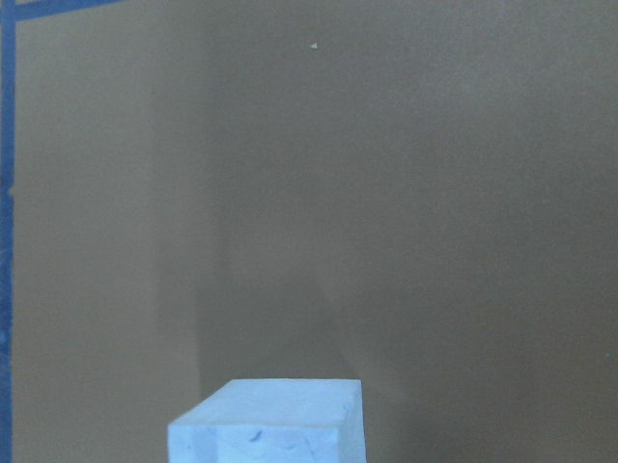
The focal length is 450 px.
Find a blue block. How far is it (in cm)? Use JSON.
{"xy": [256, 420], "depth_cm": 15.3}
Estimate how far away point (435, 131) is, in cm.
19.4
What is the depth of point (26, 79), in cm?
24.8
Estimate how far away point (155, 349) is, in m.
0.224
